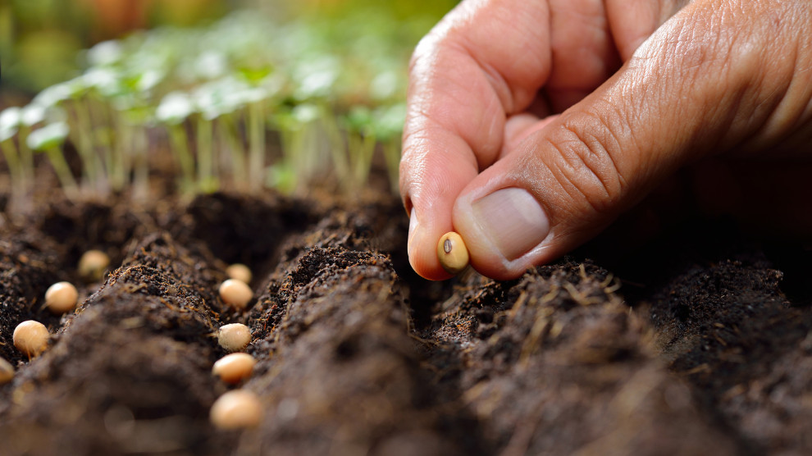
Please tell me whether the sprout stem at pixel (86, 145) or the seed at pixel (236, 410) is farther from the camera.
The sprout stem lies farther out.
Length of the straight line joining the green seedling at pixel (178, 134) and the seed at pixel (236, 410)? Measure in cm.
Somewhere around 15.8 cm.
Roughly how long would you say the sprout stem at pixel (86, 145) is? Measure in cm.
Looks like 3.5 cm.
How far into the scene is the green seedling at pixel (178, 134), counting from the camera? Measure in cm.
Roughly 25.0 cm.
